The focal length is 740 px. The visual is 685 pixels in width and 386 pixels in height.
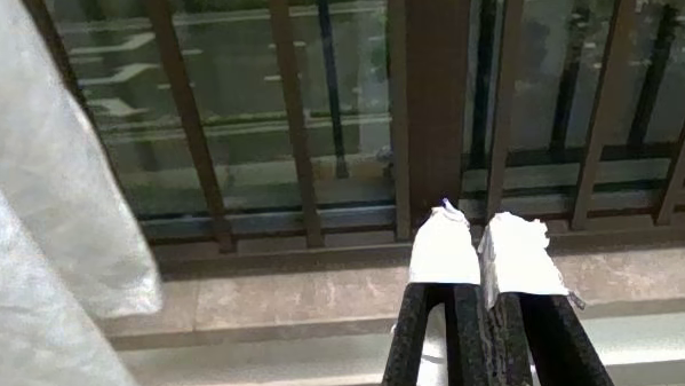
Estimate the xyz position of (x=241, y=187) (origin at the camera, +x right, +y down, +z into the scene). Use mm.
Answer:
(-150, -6, 1146)

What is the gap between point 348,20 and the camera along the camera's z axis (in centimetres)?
96.9

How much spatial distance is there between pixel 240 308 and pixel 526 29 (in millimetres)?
556

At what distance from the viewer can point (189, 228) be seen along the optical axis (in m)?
1.160

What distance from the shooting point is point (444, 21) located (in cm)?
91.8

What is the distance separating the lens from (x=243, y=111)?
1.079 m

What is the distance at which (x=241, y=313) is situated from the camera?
1076 millimetres

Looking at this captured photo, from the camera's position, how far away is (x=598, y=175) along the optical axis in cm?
111.5

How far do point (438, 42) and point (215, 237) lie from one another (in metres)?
0.444

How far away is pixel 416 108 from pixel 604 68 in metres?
0.251

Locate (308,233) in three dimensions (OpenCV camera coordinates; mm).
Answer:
(-49, 61, 1108)

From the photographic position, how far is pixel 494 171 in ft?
3.556

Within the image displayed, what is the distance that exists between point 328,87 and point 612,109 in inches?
15.42

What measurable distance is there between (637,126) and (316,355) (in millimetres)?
606

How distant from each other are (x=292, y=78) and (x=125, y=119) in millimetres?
264

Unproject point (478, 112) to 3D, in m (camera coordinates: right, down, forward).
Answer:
(0.196, -0.114, 1.061)

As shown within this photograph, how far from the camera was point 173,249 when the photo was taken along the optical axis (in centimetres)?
112.7

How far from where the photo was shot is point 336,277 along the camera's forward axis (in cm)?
110.7
